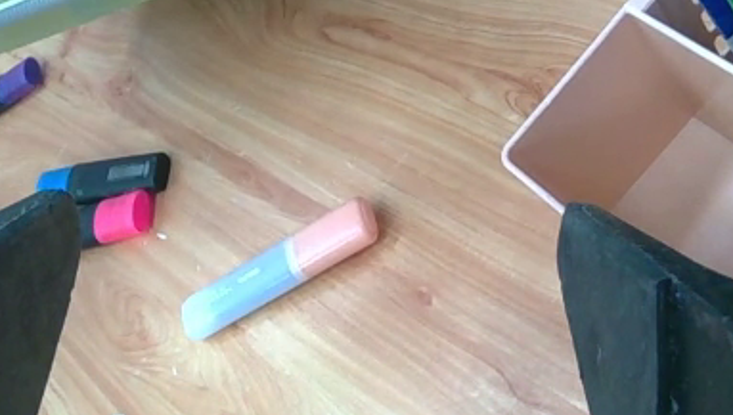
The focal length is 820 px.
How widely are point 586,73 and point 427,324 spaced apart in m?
0.144

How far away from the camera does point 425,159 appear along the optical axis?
1.268 feet

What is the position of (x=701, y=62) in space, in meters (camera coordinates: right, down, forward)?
(0.099, -0.043, 0.241)

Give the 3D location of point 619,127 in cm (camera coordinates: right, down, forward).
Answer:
(8.9, -2.9, 29.1)

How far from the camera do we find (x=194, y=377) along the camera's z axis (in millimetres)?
425

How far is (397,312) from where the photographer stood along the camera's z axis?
371mm

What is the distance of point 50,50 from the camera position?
60.0 cm

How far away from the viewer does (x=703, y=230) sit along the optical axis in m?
0.309

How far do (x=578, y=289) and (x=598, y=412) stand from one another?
0.019 meters

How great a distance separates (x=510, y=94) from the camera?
1.221 ft

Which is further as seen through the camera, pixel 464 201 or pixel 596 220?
pixel 464 201

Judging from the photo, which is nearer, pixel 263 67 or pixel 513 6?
pixel 513 6

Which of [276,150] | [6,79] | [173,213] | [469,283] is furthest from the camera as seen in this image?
[6,79]

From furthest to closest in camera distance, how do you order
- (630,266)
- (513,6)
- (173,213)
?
(173,213) > (513,6) > (630,266)

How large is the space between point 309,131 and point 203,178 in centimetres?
7.4

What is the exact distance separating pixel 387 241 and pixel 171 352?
0.451 ft

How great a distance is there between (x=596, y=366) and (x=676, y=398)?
0.032 metres

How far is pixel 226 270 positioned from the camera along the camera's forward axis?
0.433 m

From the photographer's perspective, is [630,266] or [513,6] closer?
[630,266]

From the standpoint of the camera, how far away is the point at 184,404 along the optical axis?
0.423 meters

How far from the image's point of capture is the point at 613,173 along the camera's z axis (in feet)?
1.020

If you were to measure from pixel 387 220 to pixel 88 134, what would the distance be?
0.825ft

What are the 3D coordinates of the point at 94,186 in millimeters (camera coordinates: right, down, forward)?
(-164, -13, 492)
